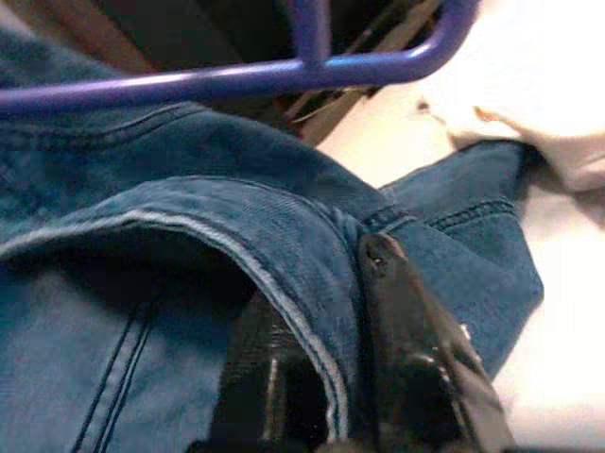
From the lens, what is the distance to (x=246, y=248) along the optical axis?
2.50 inches

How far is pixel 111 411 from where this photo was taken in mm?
97

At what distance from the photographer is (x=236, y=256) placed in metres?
0.06

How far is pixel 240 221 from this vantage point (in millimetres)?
69

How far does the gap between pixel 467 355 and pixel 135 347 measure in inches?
3.28

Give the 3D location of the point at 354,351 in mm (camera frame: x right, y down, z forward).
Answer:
(7, 20, 64)

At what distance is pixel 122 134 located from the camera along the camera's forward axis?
0.12 meters

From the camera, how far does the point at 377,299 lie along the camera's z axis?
66 mm

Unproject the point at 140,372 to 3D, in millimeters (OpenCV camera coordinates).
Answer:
(-44, 38, 100)

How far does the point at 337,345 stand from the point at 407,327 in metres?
0.01

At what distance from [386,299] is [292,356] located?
18 mm

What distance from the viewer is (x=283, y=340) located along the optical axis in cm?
5.8

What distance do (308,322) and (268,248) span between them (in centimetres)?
1.4

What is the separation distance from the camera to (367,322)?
0.07 meters

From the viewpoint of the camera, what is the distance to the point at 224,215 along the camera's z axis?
0.07 metres

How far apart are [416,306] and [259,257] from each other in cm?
2.7

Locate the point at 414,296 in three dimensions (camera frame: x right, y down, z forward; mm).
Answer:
(18, 11, 64)
